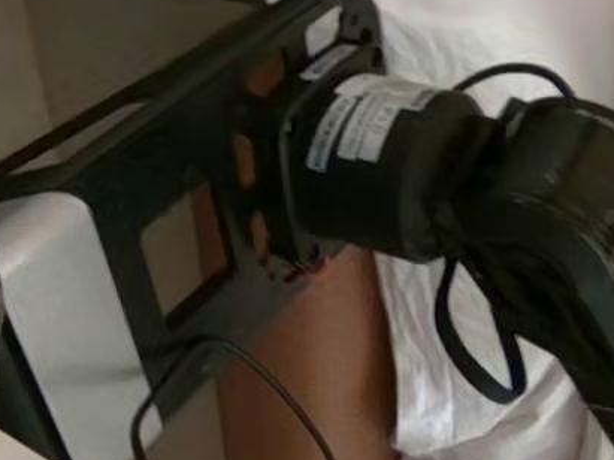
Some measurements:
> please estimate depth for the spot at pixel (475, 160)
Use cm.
46.4
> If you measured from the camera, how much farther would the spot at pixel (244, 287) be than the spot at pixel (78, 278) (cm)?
11.3
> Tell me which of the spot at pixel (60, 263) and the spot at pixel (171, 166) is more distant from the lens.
spot at pixel (171, 166)
